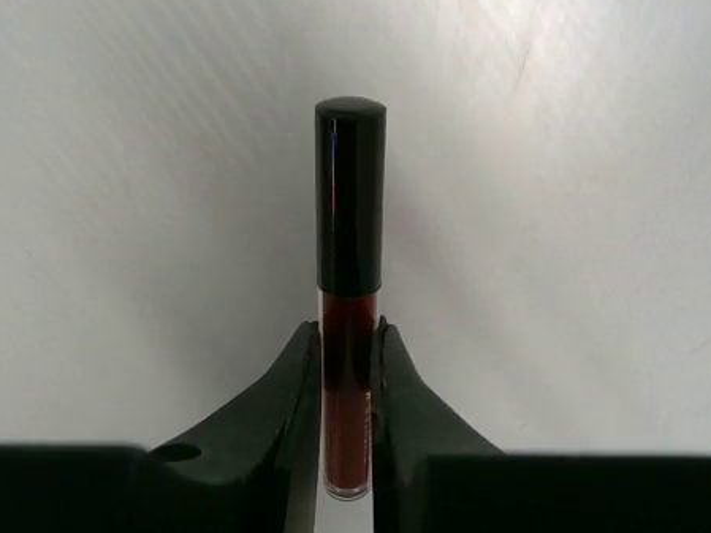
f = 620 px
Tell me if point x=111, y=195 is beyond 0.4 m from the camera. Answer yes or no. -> No
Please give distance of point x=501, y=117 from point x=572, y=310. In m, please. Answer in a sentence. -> It comes to 0.063 m.
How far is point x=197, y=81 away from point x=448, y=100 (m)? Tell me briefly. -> Around 0.069 m.
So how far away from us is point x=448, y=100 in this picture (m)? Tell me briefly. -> Somewhere near 0.168 m.
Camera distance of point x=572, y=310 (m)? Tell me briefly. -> About 0.187 m.
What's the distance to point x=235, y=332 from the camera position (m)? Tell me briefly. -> Depth: 0.198 m.
